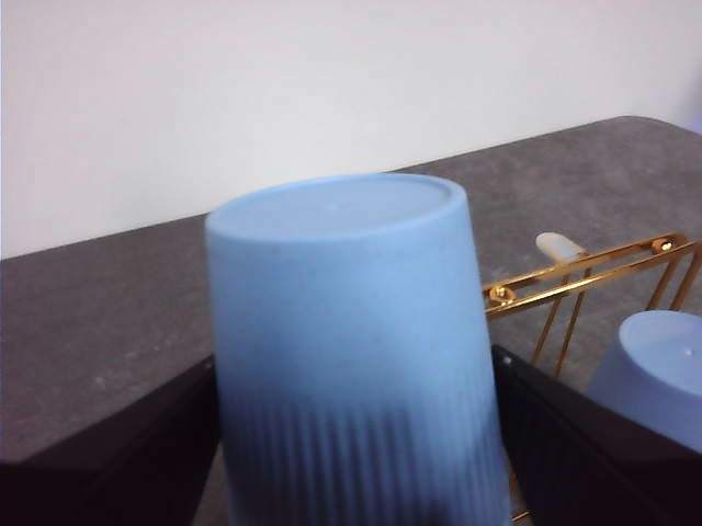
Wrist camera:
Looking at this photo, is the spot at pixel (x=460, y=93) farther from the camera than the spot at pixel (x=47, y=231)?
yes
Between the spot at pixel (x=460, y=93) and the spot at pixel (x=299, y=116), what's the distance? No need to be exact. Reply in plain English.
Roughly 227 mm in a straight line.
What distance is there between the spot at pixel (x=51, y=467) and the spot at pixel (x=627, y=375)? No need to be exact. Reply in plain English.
Just about 224 mm.
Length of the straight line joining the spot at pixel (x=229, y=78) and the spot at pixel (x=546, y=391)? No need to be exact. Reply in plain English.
They're about 511 mm apart.
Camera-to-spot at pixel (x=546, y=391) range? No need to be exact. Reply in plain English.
Looks like 102 mm.
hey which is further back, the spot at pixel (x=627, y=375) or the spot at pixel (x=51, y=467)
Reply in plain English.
The spot at pixel (x=627, y=375) is further.
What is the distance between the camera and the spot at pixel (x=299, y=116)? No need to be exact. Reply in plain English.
The spot at pixel (x=299, y=116) sits about 584 mm away.
